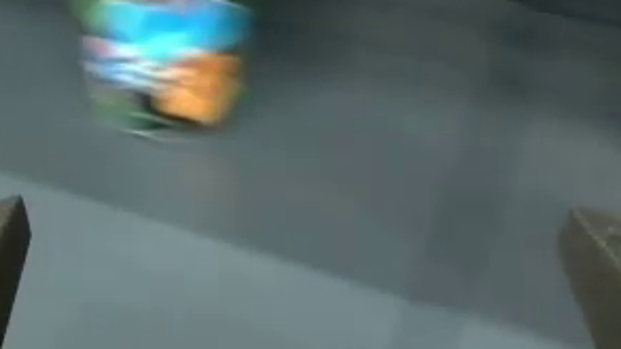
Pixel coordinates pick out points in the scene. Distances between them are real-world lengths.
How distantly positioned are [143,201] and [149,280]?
0.050m

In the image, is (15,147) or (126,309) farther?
(15,147)

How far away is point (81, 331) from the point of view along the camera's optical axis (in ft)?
0.850

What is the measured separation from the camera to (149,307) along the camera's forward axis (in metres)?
0.271

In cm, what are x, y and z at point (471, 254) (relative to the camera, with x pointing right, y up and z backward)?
(7.0, -3.6, -30.8)

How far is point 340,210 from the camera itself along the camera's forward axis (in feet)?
1.064

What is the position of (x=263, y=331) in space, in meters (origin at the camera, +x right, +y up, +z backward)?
(-0.018, -0.061, -0.266)

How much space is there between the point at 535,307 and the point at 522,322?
0.42 inches

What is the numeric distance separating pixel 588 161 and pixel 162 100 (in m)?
0.219

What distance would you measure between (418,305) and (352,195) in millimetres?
70

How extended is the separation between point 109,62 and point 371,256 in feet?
0.546

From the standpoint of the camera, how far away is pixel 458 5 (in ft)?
1.324

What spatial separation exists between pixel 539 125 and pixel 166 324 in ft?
0.763

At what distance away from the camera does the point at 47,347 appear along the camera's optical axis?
252mm

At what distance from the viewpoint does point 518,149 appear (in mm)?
372

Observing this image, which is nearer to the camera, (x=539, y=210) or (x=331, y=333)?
(x=331, y=333)

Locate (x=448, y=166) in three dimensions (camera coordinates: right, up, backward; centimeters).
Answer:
(6.8, 0.3, -35.7)

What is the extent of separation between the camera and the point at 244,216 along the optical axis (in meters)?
0.316

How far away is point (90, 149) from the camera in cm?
34.9

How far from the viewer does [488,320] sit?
0.917 ft
